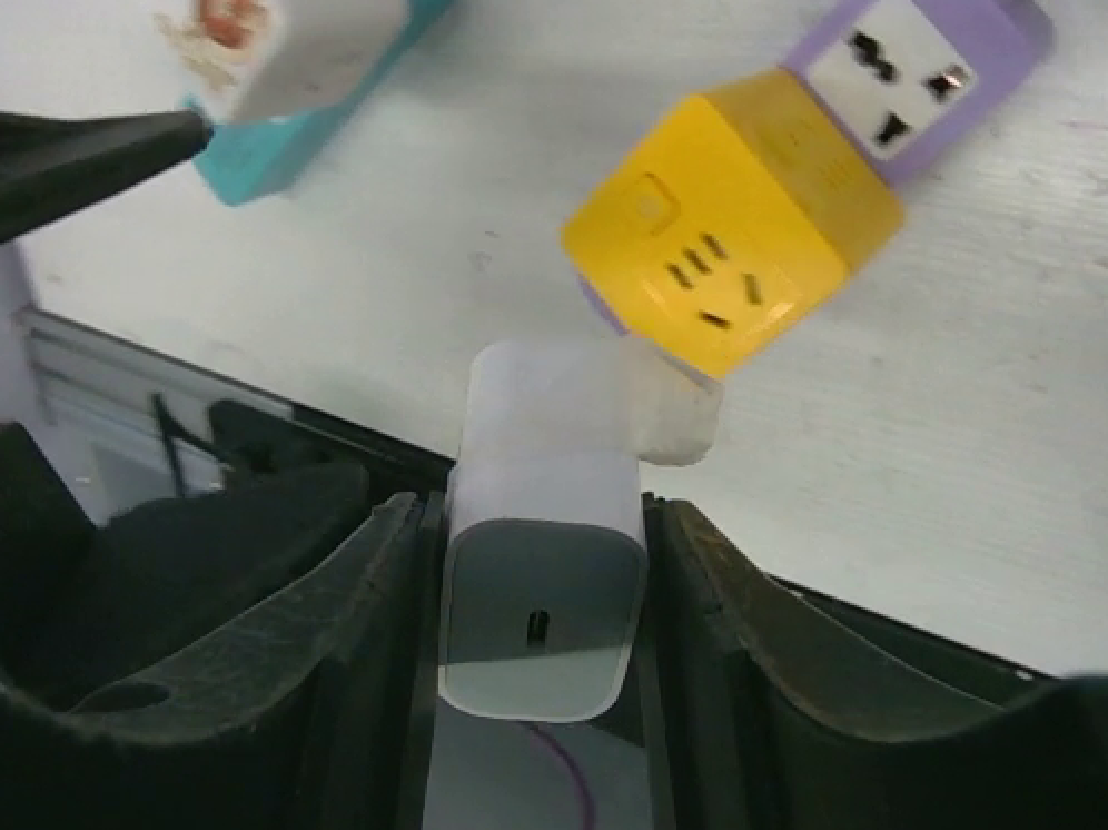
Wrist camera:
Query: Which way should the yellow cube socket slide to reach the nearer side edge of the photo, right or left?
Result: right
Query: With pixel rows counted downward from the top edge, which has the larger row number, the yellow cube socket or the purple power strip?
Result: the yellow cube socket
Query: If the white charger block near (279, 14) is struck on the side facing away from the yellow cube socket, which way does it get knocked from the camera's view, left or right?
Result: right
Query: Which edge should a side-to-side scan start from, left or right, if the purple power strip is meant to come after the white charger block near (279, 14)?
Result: left
